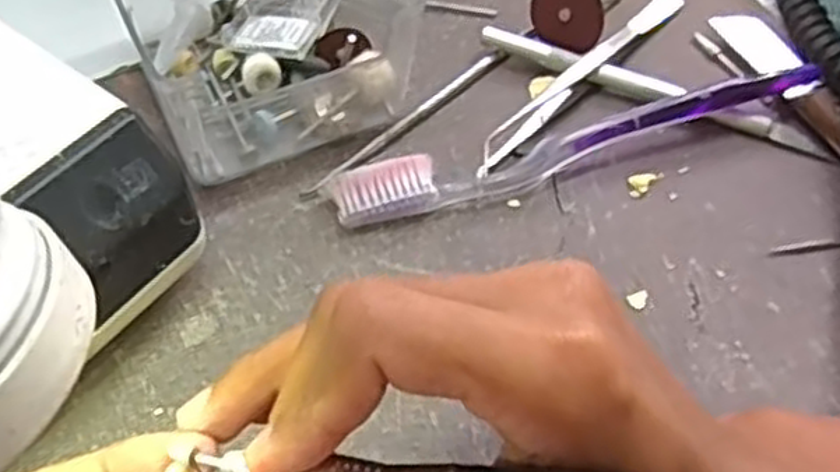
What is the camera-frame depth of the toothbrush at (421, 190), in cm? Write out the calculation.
Edge pixels: (331, 196), (818, 83)
True size across the line of sight: about 18.2 cm
Size in the image = sqrt((818 - 331)^2 + (196 - 83)^2) = 500 px
Focal length: about 940 px
Depth = focal length * true size / size in the image = 940 * 18.2 / 500 = 34.2 cm
